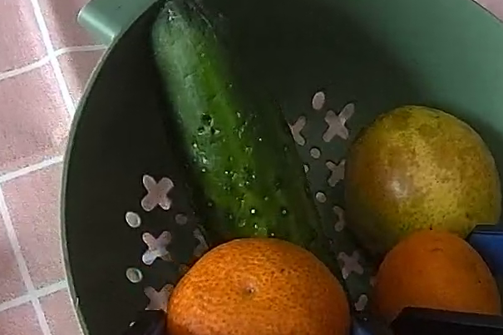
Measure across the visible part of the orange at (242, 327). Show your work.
True span ≈ 4.1 cm
Opposite edges: (167, 327), (349, 327)
Span in the image = 349 - 167 = 182 px
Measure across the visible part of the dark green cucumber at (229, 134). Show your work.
True span ≈ 3.2 cm
Opposite edges: (182, 149), (283, 118)
Span in the image = √((283 - 182)² + (149 - 118)²) = 106 px
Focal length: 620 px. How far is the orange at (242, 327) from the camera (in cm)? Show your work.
Depth = focal length × true span / span in the image = 620 × 4.1 / 182 = 14.0 cm
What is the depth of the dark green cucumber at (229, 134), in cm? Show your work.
Depth = focal length × true span / span in the image = 620 × 3.2 / 106 = 18.7 cm
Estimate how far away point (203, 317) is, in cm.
13.3
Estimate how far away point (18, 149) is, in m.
0.229
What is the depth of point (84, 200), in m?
0.157
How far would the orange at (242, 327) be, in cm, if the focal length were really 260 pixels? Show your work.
Depth = focal length × true span / span in the image = 260 × 4.1 / 182 = 5.9 cm
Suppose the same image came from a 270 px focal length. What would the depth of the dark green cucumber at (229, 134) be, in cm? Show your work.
Depth = focal length × true span / span in the image = 270 × 3.2 / 106 = 8.2 cm
